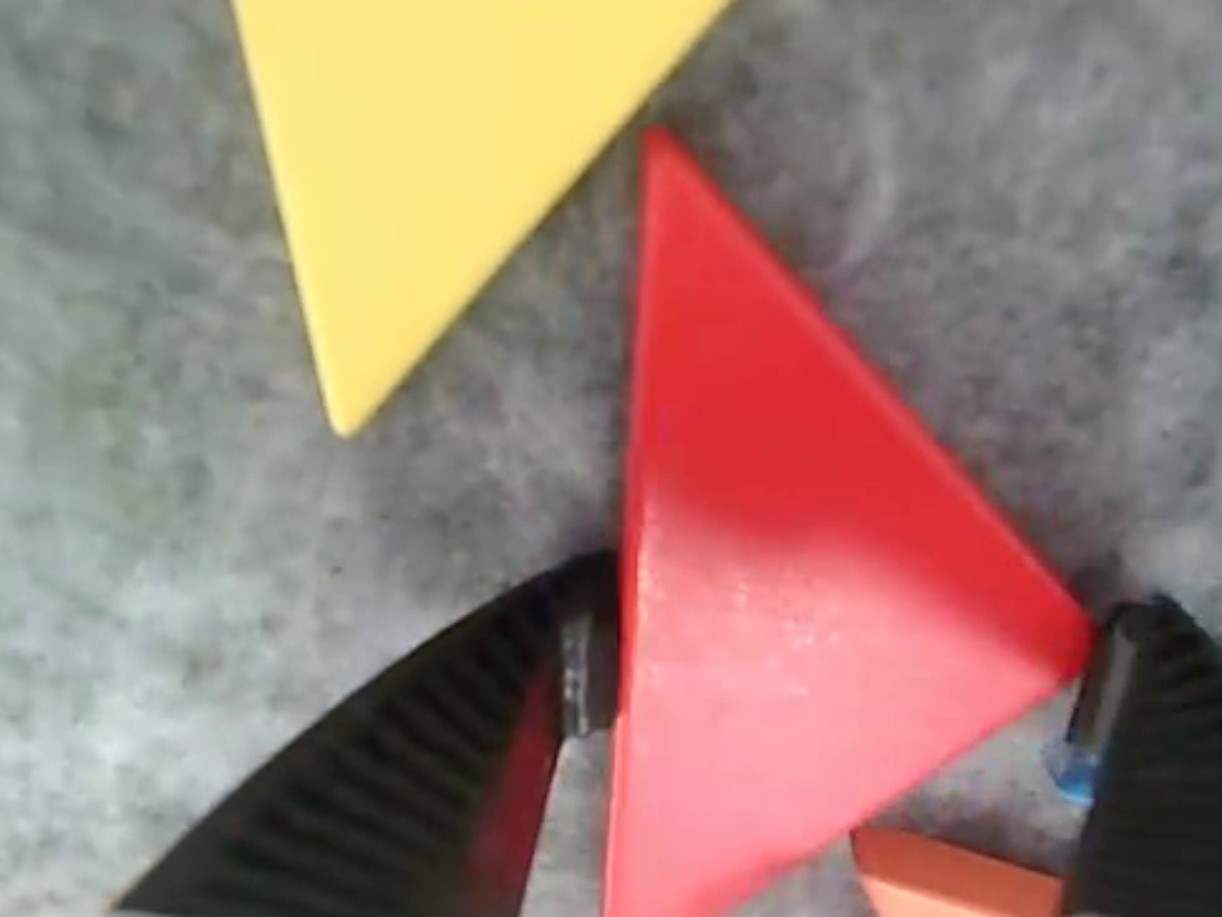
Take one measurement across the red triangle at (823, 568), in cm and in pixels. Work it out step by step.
Real size ≈ 4.1 cm
Edge pixels: (623, 558), (1058, 580)
Apparent size = sqrt((1058 - 623)^2 + (580 - 558)^2) = 436 px
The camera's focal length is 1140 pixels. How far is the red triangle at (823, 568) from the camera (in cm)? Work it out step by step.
Depth = focal length * real size / apparent size = 1140 * 4.1 / 436 = 10.7 cm
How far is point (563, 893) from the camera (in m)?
0.142
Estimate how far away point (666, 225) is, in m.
0.092
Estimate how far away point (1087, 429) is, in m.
0.106
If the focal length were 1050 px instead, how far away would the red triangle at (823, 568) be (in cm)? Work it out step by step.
Depth = focal length * real size / apparent size = 1050 * 4.1 / 436 = 9.9 cm
